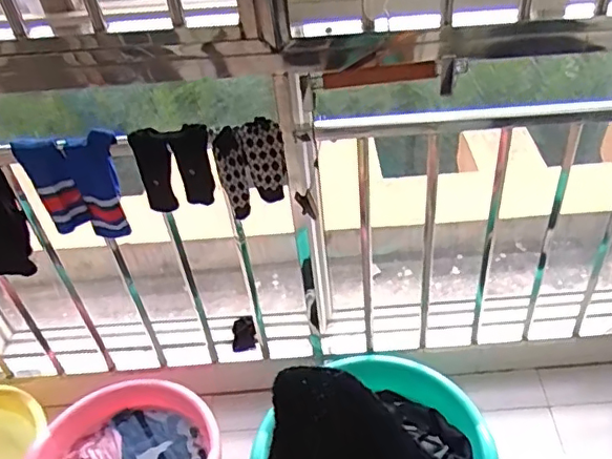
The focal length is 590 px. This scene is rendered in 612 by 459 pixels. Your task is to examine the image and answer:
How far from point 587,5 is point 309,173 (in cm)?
57.3

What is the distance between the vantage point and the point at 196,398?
154.6 cm

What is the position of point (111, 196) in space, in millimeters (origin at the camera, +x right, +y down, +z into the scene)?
(-376, -63, 1184)

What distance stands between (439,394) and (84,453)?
85.6 centimetres

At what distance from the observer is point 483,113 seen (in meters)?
1.040

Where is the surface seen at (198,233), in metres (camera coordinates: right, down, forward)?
(-0.348, 0.014, 1.971)

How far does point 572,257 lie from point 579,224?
0.147 meters

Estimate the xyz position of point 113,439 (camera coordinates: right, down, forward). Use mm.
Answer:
(-469, 515, 1490)

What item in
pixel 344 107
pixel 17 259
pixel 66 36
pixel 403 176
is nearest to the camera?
pixel 66 36

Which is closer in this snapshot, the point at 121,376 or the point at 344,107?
the point at 344,107

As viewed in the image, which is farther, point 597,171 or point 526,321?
point 597,171

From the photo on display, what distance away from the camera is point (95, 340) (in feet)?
5.506

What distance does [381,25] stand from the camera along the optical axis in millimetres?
935

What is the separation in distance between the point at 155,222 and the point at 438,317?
1.138 metres

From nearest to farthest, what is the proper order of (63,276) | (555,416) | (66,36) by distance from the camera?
(66,36) < (555,416) < (63,276)

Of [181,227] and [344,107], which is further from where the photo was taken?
[181,227]

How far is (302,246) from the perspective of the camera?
184.5 cm

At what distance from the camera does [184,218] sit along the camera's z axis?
76.24 inches

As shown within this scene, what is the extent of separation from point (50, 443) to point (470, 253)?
1344 mm

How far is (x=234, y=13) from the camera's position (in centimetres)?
95.7

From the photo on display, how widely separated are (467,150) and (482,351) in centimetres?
80.9

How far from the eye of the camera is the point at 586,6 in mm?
985

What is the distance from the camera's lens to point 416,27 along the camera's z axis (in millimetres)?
950
